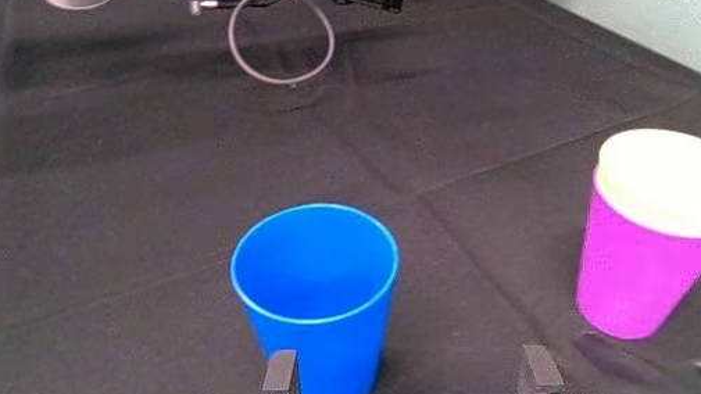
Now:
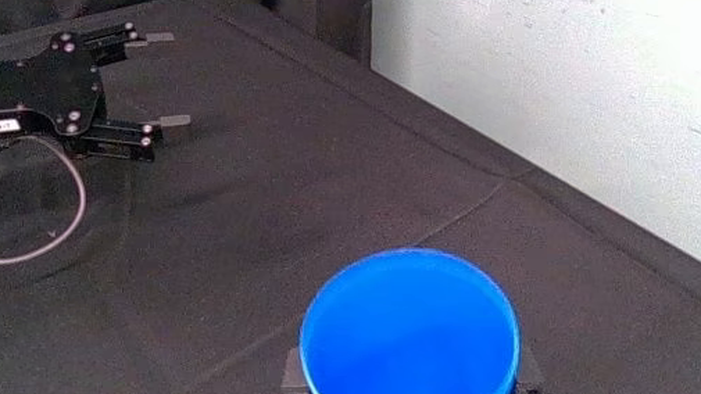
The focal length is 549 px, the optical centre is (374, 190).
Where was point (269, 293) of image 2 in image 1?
[478, 142]
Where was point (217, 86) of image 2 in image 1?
[414, 4]
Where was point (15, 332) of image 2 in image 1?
[273, 141]
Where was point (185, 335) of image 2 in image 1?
[409, 159]
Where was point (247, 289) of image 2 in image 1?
[459, 137]
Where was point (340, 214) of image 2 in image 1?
[536, 99]
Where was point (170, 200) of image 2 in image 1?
[384, 74]
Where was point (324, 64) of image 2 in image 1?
out of view
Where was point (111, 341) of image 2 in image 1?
[349, 156]
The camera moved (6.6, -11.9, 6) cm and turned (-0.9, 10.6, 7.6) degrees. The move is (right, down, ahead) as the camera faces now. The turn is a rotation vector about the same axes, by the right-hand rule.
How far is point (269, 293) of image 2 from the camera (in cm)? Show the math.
Match in image 1: (478, 142)
Lens distortion: small
Corrected for the turn = (478, 142) rotated by (0.9, -10.6, -7.6) degrees = (368, 128)
Parallax in y = 128 − 293 = -165 px
Pixels from centre = 128 − 190 = -62 px
Depth = (focal length × move down − pixels from centre × move ahead) ÷ parallax = (549 × (-11.9) − (-62) × 6) ÷ (-165) = (-6533.1 − (-372)) ÷ (-165) = -6161.1 ÷ (-165) = 37.3 cm
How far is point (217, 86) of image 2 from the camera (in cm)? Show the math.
Match in image 1: (414, 4)
Lens distortion: small
Corrected for the turn = (414, 4) rotated by (0.9, -10.6, -7.6) degrees = (286, -4)
Parallax in y = -4 − 86 = -90 px
Pixels from centre = -4 − 190 = -194 px
Depth = (focal length × move down − pixels from centre × move ahead) ÷ parallax = (549 × (-11.9) − (-194) × 6) ÷ (-90) = (-6533.1 − (-1164)) ÷ (-90) = -5369.1 ÷ (-90) = 59.7 cm
